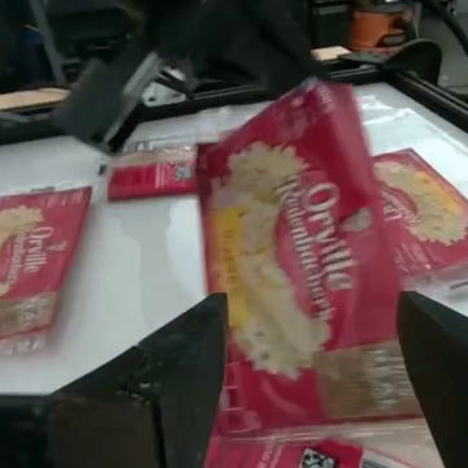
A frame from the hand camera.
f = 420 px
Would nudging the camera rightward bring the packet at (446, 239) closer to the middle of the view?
Yes
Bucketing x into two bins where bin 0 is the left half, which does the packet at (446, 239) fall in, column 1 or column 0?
Column 1
